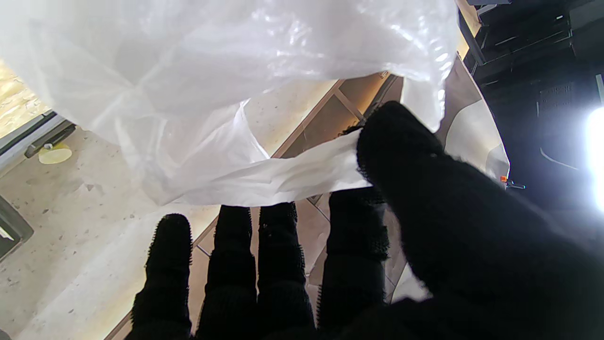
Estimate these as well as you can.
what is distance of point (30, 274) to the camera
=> About 397 millimeters.
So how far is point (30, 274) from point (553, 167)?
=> About 3495 millimeters.
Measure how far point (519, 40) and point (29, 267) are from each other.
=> About 4456 millimeters.
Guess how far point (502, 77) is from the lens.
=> About 3027 millimeters.
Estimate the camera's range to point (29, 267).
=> About 397 millimeters.
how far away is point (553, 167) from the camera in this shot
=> About 2380 millimeters.
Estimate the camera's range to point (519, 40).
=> About 3041 millimeters.
